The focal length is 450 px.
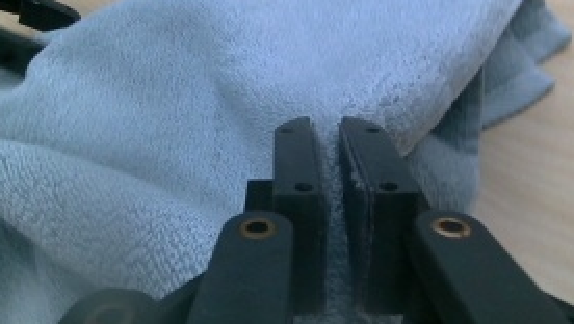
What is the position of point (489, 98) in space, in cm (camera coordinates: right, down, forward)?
(9.9, -3.1, 21.9)

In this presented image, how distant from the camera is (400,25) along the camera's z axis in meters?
0.179

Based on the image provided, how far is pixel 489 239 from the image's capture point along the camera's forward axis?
0.070m

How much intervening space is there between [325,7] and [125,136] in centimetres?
10.4

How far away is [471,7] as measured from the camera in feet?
0.580

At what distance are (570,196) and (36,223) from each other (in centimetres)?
19.7

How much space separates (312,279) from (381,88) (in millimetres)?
85

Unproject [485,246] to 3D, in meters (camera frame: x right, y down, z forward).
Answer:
(0.029, 0.012, 0.068)

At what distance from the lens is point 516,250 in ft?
0.590

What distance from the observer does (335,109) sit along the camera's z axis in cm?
14.4

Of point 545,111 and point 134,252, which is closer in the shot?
point 134,252

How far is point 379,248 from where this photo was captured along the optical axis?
0.081 metres

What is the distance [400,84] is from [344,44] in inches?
1.57

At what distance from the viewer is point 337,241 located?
10.5 cm

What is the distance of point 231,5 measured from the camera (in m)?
0.213

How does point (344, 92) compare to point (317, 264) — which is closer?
point (317, 264)

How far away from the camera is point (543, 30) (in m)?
0.232

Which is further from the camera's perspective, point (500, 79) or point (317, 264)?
point (500, 79)

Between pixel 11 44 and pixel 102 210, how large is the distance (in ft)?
0.587

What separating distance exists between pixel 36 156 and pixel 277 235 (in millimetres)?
109

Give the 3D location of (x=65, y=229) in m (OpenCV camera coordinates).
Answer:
(-0.063, 0.019, 0.130)

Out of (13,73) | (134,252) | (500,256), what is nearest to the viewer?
(500,256)

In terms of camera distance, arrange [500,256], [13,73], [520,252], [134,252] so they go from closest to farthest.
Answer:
1. [500,256]
2. [134,252]
3. [520,252]
4. [13,73]
